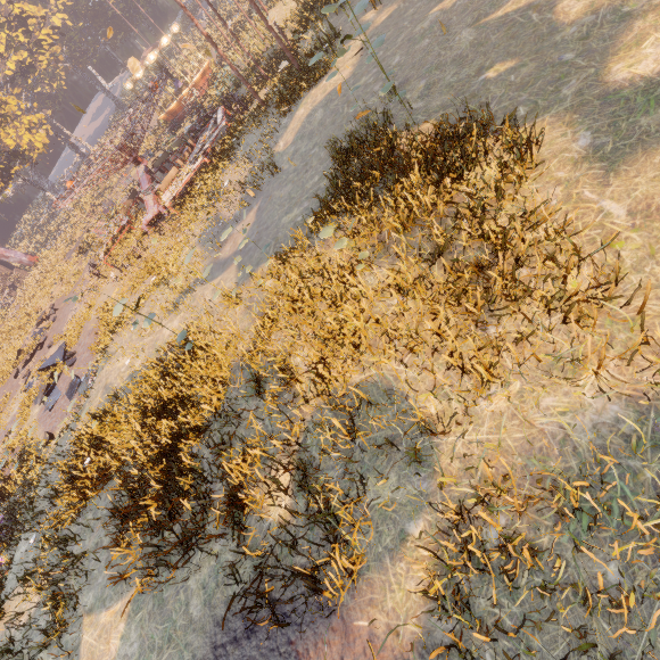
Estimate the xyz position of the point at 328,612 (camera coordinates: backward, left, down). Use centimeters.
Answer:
(-419, 2, 315)

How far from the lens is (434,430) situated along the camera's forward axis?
4.39 m

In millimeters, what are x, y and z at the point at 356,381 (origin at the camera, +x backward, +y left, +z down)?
(-5358, -390, 746)

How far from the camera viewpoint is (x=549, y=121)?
17.6 ft

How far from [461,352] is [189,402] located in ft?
19.4

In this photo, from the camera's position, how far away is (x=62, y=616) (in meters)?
6.64

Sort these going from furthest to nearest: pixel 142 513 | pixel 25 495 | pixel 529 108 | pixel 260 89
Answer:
pixel 260 89 > pixel 25 495 > pixel 142 513 > pixel 529 108

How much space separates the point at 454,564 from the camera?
3631 millimetres

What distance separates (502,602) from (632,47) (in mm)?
7227

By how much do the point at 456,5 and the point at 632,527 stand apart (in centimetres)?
1165

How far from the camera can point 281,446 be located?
18.3 feet

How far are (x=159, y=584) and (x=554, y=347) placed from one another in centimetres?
659

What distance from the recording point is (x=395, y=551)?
13.4ft

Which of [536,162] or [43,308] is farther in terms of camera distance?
[43,308]

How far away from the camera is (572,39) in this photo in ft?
19.3

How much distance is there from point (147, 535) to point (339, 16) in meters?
20.1

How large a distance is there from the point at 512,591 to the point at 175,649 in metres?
4.58

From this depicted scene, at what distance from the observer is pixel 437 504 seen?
3.79 m

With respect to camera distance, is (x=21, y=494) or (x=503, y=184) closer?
(x=503, y=184)

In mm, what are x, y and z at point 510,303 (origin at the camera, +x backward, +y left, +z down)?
(-4460, -2204, -335)

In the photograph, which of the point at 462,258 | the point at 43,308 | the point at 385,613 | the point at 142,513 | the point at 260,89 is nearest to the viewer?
the point at 385,613

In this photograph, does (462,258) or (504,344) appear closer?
(504,344)

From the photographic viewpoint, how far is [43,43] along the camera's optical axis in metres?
48.2
